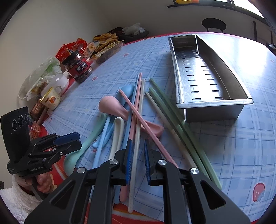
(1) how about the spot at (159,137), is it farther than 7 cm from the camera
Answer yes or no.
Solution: yes
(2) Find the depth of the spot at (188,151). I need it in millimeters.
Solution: 105 mm
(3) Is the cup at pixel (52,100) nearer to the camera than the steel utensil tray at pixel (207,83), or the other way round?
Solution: the steel utensil tray
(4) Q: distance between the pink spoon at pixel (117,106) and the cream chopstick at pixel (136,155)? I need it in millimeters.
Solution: 87 mm
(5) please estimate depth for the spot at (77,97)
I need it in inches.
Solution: 13.1 in
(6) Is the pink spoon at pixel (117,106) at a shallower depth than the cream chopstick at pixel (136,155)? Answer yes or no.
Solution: no
